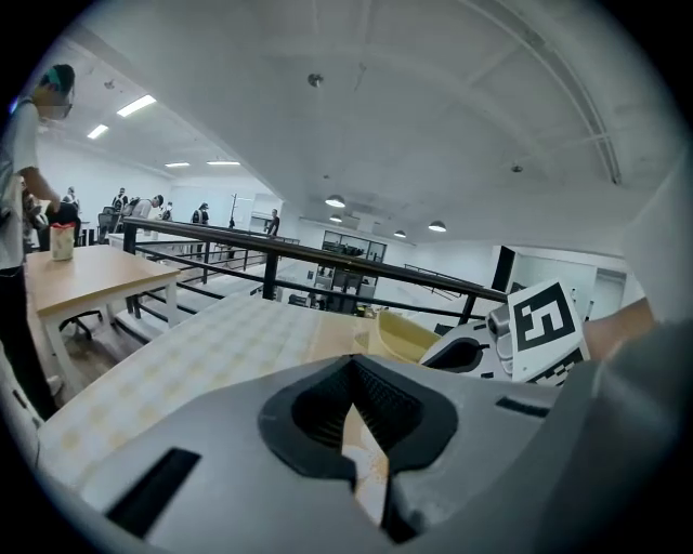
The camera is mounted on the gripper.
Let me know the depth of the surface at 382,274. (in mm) 942 millimetres
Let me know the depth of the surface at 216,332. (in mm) 375 millimetres
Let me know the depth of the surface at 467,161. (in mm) 2461 millimetres
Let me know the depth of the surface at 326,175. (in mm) 4243 millimetres
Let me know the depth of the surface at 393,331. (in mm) 306 millimetres
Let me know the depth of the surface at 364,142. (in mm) 2794 millimetres
